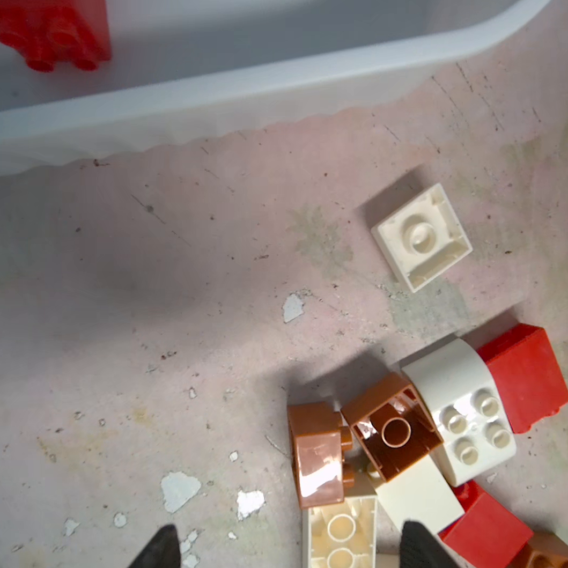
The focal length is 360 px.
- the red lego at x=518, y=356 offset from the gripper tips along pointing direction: 8 cm
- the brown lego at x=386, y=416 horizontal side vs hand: right
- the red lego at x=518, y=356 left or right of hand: right
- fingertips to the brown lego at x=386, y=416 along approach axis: 7 cm
